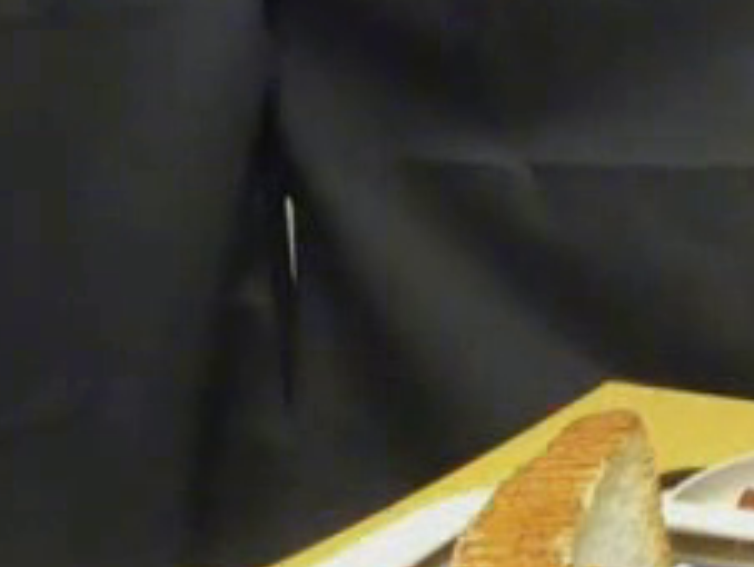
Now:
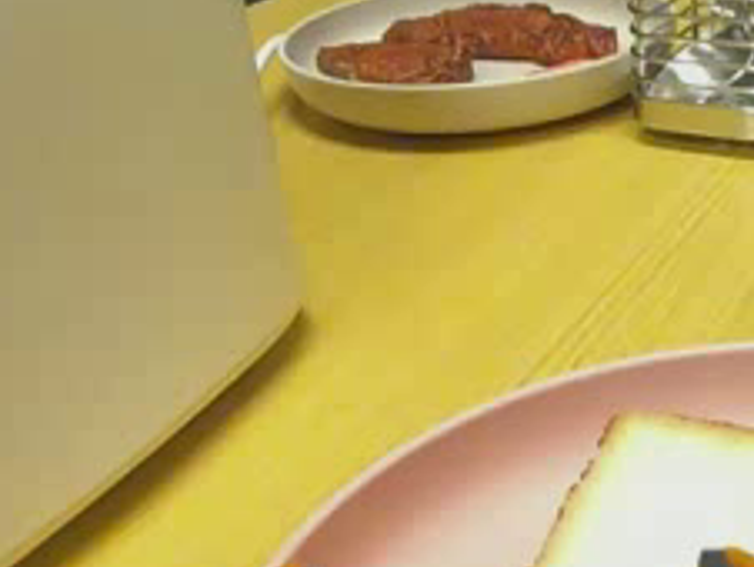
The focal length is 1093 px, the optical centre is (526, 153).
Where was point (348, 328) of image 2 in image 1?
out of view
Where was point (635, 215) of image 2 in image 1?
out of view
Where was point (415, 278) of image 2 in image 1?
out of view
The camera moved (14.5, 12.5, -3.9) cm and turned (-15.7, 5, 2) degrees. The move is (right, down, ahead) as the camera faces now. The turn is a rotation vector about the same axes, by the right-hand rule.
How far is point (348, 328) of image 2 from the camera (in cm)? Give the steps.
In image 1: out of view, so can't triangulate
Depth by eye ≈ 33.4 cm
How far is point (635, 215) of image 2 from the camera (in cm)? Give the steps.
In image 1: out of view, so can't triangulate
Depth by eye ≈ 39.4 cm
